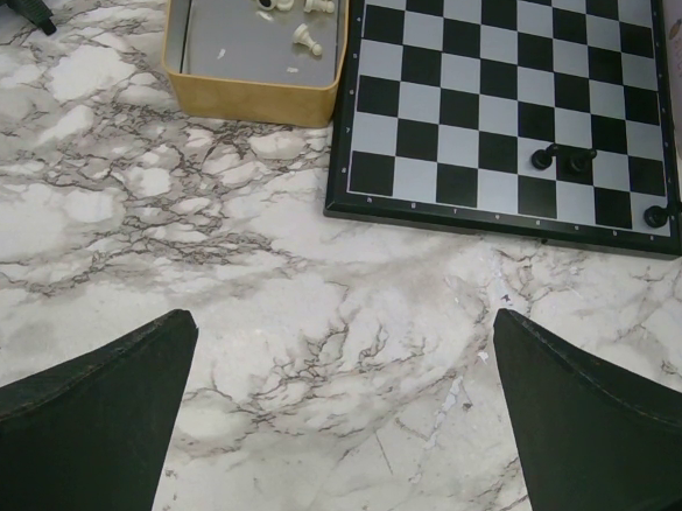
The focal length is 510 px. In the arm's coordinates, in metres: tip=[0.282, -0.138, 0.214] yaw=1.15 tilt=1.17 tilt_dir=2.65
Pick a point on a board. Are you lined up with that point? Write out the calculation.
Board: pixel (505, 63)
Spot straight below the gripper: (307, 371)
Error right in the picture ≈ 0.150 m
Error up in the picture ≈ 0.240 m
Picture right, in the arm's axes = (cos(yaw), sin(yaw)) = (cos(1.15), sin(1.15)) = (0.408, 0.913)
Picture up, in the arm's axes = (-sin(yaw), cos(yaw)) = (-0.913, 0.408)
Move = error right × picture right + error up × picture up = 0.150 × (0.408, 0.913) + 0.240 × (-0.913, 0.408) = (-0.158, 0.235) m
New position = tip + move = (0.282, -0.138) + (-0.158, 0.235) = (0.124, 0.097) m
Distance to move = √((-0.158)² + 0.235²) = 0.283 m
Lined up (within 0.02 m)? 0.283 ≥ 0.02, so no
